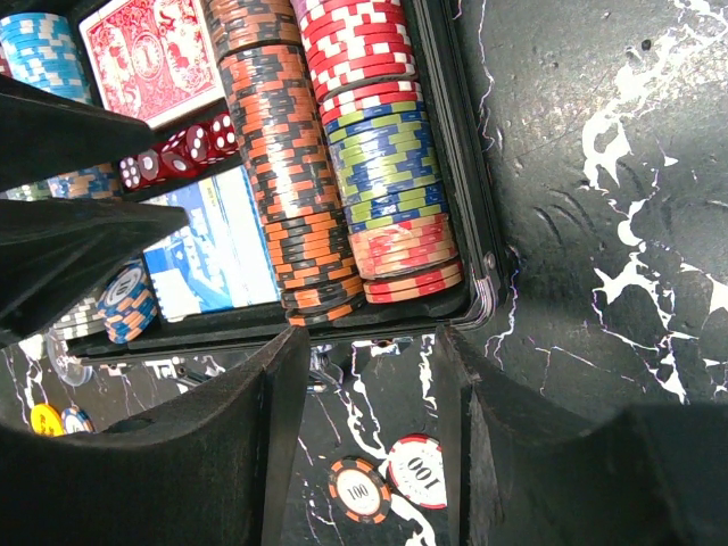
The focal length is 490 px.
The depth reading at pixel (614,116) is seventeen centimetres.
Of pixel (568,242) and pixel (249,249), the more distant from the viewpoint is pixel (249,249).
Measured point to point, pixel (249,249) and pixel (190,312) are six centimetres apart.
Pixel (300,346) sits fourteen centimetres from the camera.
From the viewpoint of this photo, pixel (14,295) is eighteen centimetres away.
